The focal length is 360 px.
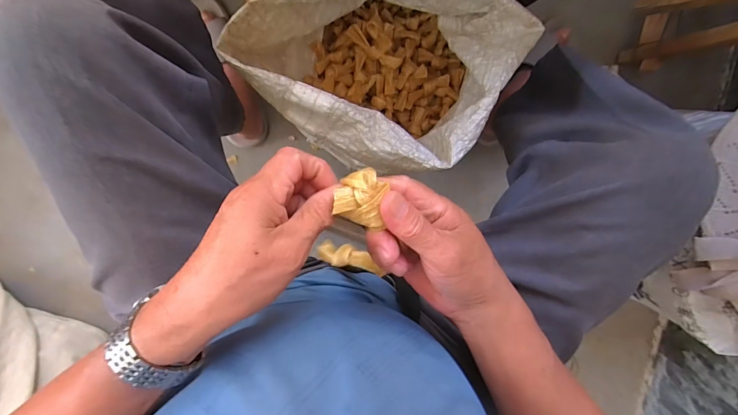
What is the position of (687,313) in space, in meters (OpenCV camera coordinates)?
(0.424, 0.141, 0.492)

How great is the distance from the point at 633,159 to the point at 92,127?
0.45 meters

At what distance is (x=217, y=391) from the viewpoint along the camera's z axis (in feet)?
0.77

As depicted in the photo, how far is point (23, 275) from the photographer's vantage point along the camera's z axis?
76.7 cm

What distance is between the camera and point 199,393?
0.24 meters

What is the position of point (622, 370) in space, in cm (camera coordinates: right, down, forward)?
(64.5, 41.3, 93.8)

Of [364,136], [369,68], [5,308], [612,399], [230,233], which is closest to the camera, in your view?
[230,233]

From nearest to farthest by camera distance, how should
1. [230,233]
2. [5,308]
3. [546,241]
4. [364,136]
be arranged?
[230,233]
[546,241]
[364,136]
[5,308]

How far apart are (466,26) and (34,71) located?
19.37 inches

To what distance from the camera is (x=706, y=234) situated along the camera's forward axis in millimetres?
436

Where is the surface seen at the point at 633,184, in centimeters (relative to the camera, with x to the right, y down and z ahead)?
(22.0, -1.9, 30.5)

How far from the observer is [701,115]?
0.56 metres

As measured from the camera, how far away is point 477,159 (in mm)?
769

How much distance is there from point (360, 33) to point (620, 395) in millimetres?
1065

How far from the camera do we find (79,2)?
264mm

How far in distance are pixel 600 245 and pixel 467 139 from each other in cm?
18.5

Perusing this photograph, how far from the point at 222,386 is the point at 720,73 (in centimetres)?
105.2

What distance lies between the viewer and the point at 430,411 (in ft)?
0.83

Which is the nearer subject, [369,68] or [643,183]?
[643,183]

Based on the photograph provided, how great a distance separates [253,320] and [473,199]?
60.8 cm

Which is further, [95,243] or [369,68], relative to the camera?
[369,68]

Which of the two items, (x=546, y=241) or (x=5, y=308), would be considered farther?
(x=5, y=308)

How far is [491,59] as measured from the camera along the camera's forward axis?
449 mm
